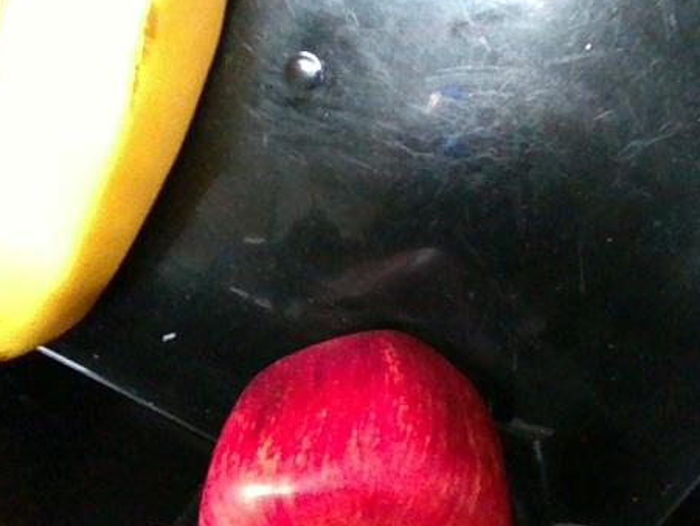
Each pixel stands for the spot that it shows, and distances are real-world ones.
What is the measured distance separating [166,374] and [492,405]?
95 mm

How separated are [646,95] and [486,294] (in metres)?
0.062

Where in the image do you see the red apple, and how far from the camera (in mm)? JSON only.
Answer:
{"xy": [357, 480], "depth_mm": 110}

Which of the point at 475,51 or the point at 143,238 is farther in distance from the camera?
the point at 143,238

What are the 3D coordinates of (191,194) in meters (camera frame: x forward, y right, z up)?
(0.163, -0.041, 0.018)

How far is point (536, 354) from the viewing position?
159 mm

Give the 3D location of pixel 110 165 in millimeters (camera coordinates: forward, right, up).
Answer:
(130, -49, 20)

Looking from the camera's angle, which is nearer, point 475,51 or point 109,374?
point 475,51

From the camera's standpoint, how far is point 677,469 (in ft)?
0.531

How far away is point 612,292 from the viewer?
149mm

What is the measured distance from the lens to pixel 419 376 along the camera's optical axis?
13.0 cm

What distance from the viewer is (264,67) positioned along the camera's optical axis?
149mm

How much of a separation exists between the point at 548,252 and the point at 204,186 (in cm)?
9.1

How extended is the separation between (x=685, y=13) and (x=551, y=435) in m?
0.113

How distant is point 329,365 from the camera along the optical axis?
0.439 ft

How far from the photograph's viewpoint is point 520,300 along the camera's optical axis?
0.155 m

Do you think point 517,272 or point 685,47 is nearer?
point 685,47

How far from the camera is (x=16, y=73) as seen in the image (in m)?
0.123
